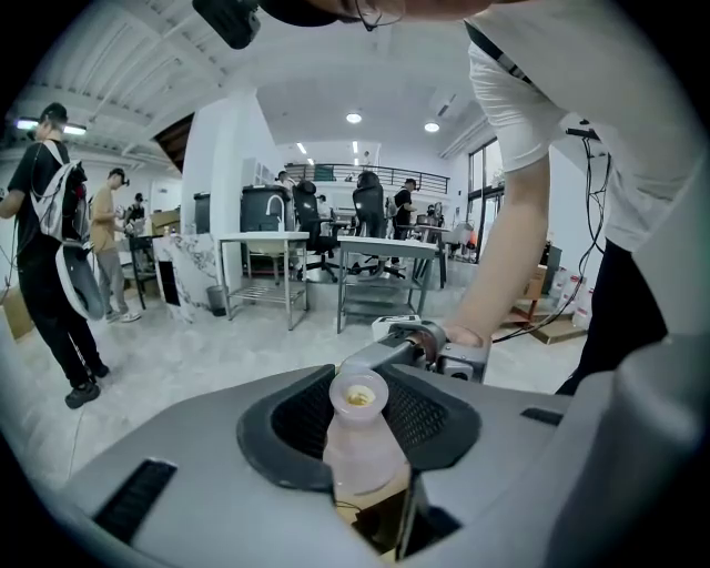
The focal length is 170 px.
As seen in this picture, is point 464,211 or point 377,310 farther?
point 464,211

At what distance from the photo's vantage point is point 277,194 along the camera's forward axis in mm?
1649

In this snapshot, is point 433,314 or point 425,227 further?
point 425,227

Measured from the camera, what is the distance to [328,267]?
1879 millimetres

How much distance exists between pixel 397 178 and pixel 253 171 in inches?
249.58

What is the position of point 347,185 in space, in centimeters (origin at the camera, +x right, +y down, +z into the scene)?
(-41.7, -436.1, 670.7)

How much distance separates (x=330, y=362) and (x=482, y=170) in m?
8.204

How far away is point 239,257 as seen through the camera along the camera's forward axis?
1.667 meters

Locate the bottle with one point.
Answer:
[358,443]

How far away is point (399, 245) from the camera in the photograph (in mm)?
1143

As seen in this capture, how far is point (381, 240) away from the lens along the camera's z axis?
3.765ft

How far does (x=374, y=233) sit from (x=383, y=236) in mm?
98

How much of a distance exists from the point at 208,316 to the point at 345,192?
23.255 feet

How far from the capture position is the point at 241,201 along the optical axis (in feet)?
5.131

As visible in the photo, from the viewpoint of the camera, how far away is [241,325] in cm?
133.0

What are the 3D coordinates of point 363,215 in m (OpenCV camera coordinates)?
(0.064, -0.738, 1.701)

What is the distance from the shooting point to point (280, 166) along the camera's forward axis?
3826mm

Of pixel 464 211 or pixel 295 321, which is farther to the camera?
pixel 464 211
